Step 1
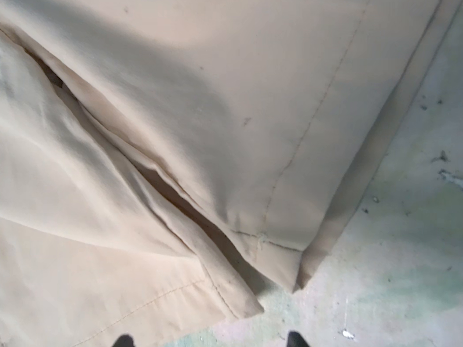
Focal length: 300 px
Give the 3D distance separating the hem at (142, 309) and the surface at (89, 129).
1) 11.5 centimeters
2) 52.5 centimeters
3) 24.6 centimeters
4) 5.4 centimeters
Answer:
1
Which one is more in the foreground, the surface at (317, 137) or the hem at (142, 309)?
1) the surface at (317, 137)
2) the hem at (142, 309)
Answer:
1
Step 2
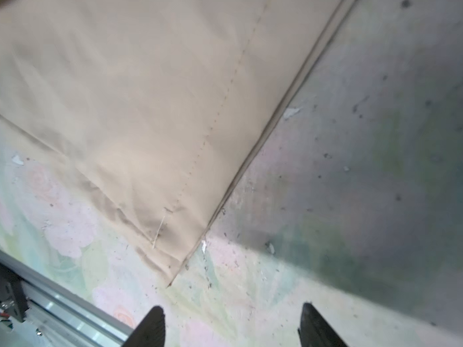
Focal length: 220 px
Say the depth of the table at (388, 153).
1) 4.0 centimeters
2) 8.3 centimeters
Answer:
2
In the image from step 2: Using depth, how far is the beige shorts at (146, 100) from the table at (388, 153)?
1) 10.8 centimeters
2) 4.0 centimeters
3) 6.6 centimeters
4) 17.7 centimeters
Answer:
1
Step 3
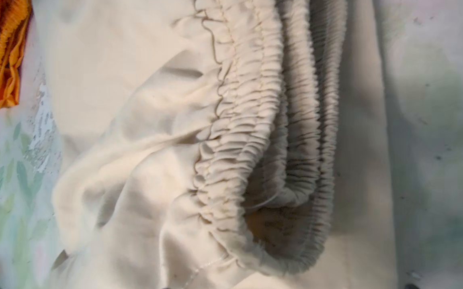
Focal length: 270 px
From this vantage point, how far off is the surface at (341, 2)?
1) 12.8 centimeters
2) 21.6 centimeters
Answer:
1
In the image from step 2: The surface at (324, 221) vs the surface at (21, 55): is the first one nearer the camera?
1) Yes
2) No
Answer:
1
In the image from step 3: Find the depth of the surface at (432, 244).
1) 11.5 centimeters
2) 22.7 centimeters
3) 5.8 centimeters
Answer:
1
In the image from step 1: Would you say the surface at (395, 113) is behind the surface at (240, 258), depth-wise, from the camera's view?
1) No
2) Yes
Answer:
1
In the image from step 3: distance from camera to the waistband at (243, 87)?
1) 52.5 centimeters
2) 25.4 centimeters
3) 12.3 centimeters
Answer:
3
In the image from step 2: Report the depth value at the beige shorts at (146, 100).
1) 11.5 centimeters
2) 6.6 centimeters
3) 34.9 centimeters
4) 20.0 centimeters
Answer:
1
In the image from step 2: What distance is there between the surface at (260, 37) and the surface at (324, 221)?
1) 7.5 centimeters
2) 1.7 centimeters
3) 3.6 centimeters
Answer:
1
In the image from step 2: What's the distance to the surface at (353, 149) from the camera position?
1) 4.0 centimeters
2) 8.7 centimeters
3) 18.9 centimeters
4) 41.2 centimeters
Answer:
2
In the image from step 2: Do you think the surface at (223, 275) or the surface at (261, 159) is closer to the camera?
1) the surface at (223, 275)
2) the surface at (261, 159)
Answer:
2
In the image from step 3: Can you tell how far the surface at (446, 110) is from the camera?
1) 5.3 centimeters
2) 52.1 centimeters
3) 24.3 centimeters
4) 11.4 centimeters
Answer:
4
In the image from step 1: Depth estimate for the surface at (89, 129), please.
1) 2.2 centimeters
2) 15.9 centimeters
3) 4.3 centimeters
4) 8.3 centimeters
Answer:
2
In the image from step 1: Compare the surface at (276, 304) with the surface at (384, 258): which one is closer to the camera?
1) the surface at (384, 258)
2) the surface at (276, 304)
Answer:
1
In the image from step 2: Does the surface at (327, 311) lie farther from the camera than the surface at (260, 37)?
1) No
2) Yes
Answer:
2
